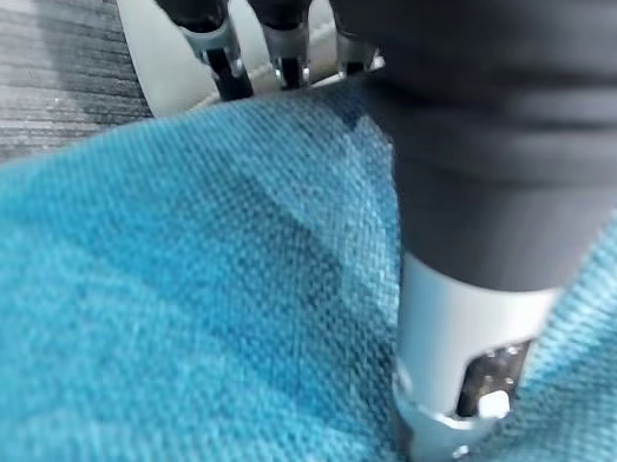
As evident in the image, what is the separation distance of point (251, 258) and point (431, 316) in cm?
6.0

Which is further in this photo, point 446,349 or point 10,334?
point 10,334

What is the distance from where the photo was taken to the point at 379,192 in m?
0.12

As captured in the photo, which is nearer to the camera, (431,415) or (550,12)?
(550,12)

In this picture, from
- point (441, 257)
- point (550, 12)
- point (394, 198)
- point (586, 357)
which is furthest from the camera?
point (394, 198)

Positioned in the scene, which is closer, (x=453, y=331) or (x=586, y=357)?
(x=453, y=331)

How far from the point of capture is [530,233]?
0.05m

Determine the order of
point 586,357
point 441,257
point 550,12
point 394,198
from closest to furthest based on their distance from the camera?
point 550,12, point 441,257, point 586,357, point 394,198

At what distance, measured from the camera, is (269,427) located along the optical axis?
9.3 centimetres

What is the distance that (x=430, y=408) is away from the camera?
7.8 cm

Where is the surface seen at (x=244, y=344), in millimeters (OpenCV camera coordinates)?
(-17, 31, 103)

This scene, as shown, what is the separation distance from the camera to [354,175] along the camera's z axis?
0.12 meters

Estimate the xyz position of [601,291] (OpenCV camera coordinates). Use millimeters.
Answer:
(78, 16, 93)

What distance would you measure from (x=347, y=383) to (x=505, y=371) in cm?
4.2

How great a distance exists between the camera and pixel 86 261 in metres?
0.11

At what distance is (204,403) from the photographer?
95mm

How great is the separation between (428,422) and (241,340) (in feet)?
0.17

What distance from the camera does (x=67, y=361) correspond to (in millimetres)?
97

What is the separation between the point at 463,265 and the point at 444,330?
15 mm

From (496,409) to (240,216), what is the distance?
0.08m

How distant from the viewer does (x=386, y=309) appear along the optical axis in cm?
10.6

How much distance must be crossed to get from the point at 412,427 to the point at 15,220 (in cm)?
11.8

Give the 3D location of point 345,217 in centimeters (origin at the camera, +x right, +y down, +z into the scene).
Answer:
(1.2, -0.4, 11.6)
